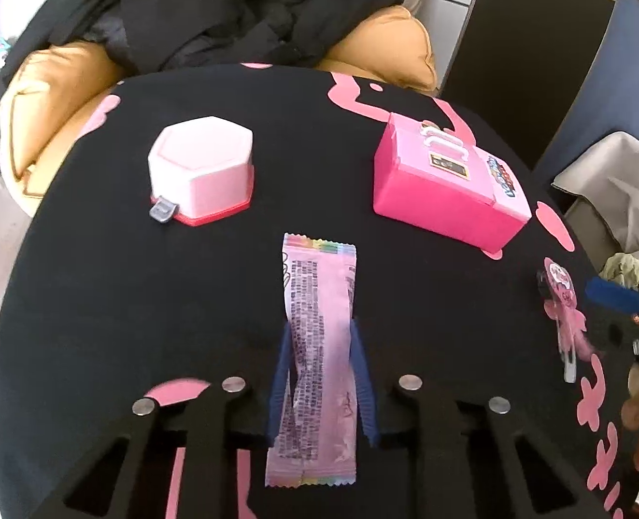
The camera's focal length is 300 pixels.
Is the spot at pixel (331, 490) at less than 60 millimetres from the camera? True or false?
false
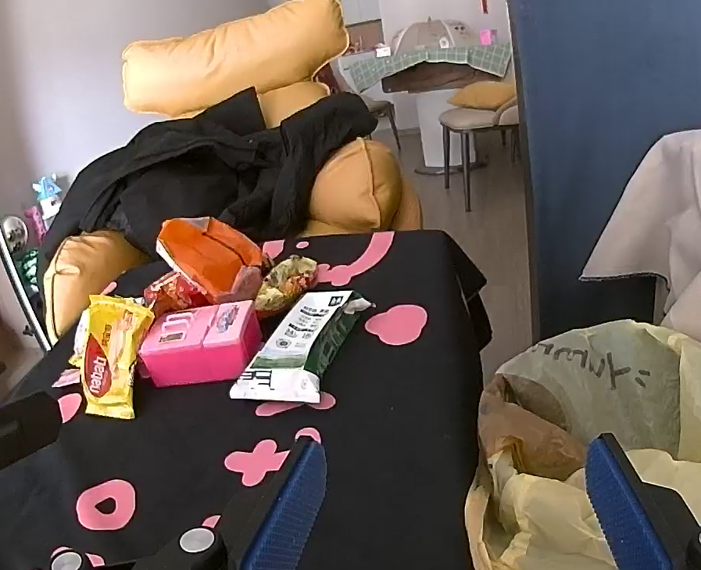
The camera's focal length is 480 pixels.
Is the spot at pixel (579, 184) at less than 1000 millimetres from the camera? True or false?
true
